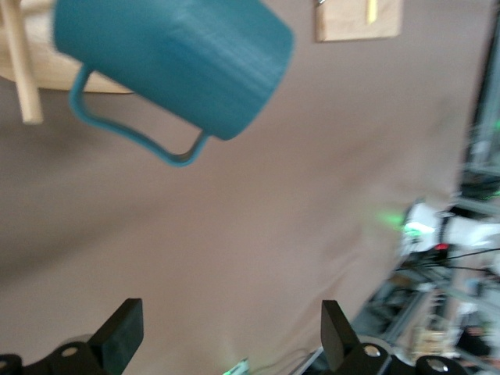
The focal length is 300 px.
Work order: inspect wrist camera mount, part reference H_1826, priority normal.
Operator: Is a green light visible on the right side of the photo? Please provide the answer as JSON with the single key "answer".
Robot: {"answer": "yes"}
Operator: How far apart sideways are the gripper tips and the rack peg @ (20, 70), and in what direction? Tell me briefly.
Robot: 21 cm left, approximately.
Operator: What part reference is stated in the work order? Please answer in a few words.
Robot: H_1826
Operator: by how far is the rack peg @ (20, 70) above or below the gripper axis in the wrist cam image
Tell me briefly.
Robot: 16 cm up in the wrist view.
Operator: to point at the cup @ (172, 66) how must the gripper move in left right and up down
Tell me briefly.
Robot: Just 3 cm left and 12 cm up.
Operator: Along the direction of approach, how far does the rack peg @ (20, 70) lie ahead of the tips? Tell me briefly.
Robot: 13 cm forward.
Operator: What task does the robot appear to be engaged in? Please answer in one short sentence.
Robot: The robot appears to be handling a mug near a wooden rack with pegs.
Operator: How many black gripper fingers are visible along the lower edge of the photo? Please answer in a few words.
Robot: Two gripper fingers.
